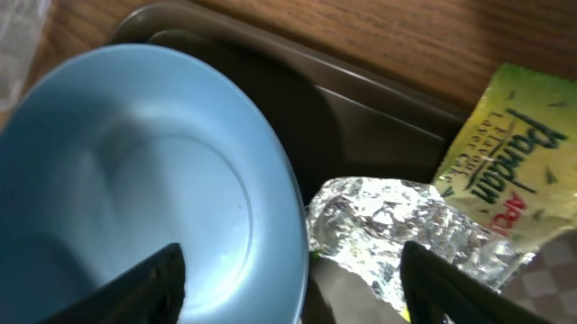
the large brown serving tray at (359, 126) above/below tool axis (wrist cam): 19 millimetres up
